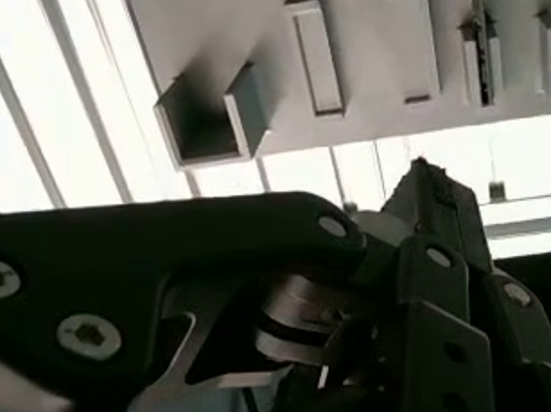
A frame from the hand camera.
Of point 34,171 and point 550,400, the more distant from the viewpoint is point 34,171.
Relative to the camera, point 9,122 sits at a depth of 0.397m.
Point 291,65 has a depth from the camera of 0.349m.
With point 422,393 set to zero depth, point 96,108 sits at 0.303m.
